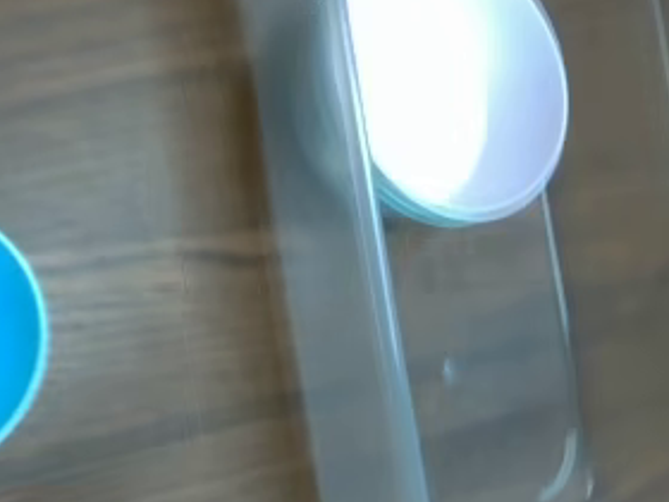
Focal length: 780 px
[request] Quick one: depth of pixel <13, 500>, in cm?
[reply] 28.3cm
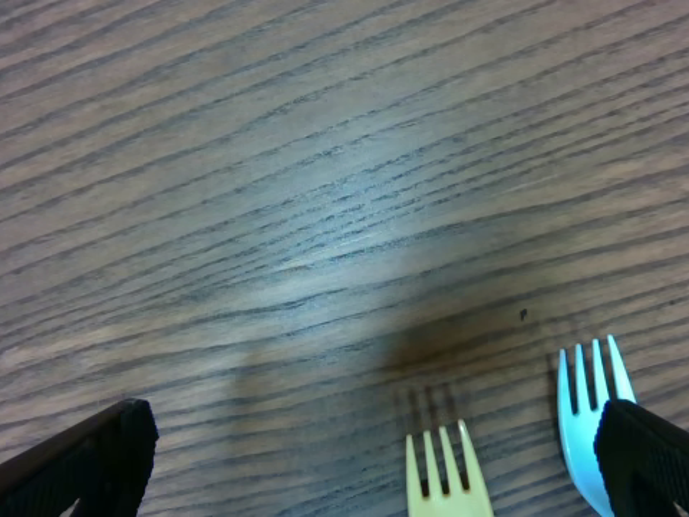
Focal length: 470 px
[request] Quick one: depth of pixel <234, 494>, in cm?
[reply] 14.9cm
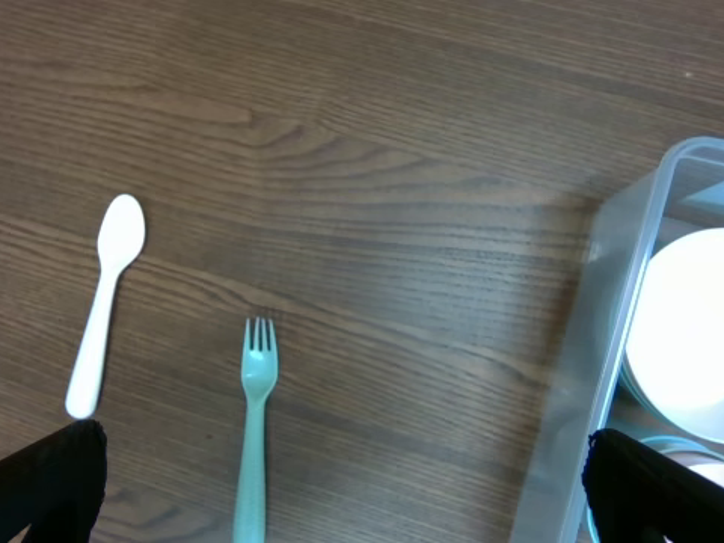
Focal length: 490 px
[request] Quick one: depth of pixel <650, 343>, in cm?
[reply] 31.8cm
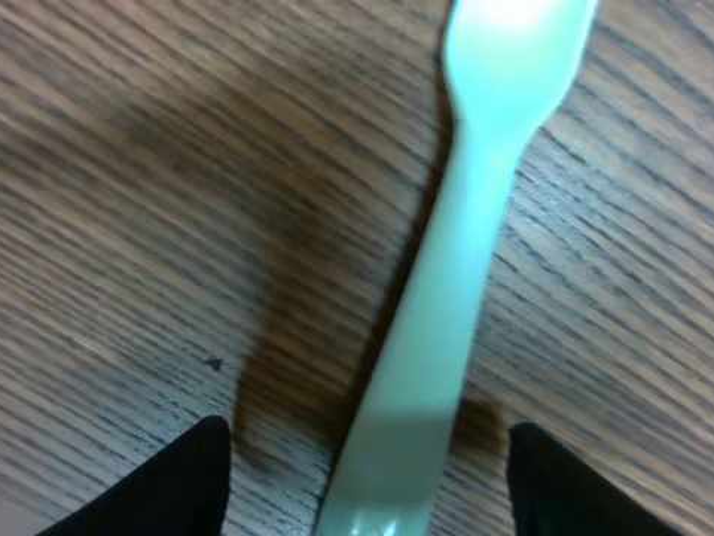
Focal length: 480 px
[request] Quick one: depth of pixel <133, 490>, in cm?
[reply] 6.5cm
